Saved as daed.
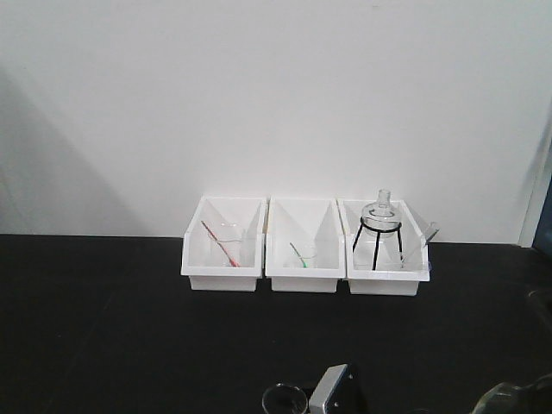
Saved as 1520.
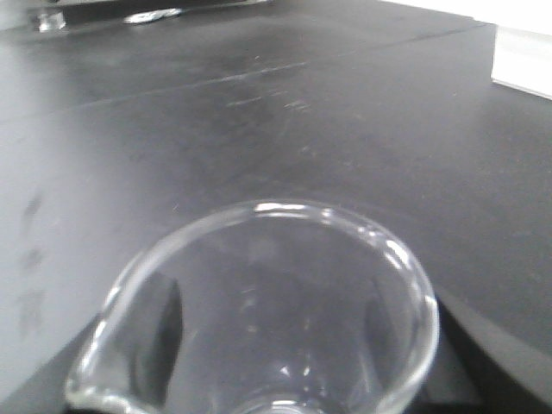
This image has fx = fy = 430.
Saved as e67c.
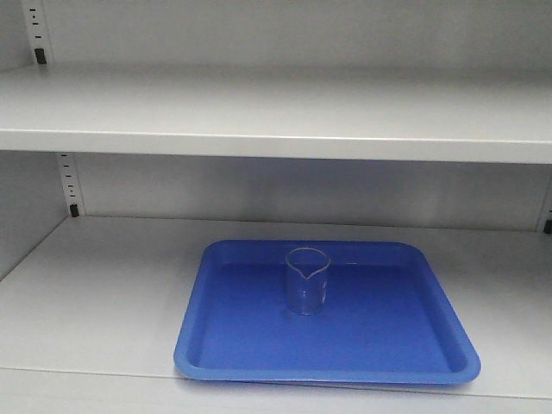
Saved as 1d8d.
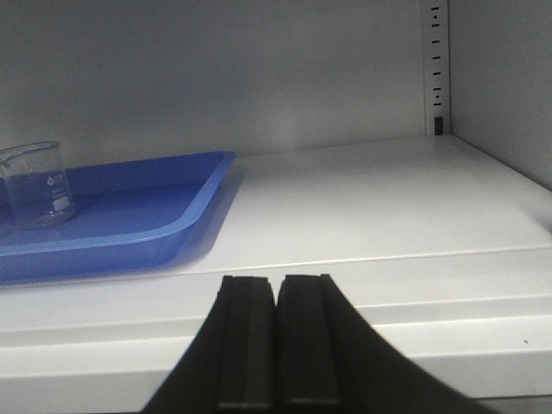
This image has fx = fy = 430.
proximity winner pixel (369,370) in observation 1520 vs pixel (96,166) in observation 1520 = pixel (369,370) in observation 1520
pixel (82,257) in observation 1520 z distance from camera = 20.0 centimeters
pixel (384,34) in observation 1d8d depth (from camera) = 55.9 centimeters
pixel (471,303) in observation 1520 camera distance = 16.6 centimeters
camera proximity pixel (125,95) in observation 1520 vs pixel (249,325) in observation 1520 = pixel (249,325) in observation 1520
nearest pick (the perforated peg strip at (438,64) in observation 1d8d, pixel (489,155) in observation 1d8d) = pixel (489,155) in observation 1d8d
